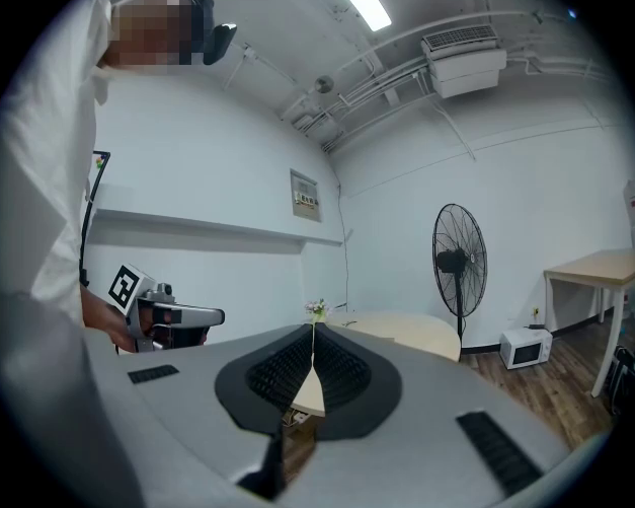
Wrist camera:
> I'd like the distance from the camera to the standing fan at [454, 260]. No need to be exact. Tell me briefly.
The camera sees the standing fan at [454, 260] at a depth of 89 centimetres.
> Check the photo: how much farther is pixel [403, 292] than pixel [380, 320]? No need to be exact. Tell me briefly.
How much farther pixel [403, 292] is than pixel [380, 320] from the camera: 77 centimetres.
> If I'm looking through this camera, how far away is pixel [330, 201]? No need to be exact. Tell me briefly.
Measured from the camera, pixel [330, 201] is 210 centimetres away.
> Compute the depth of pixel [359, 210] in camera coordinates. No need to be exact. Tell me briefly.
The range from the camera to pixel [359, 210] is 211 centimetres.
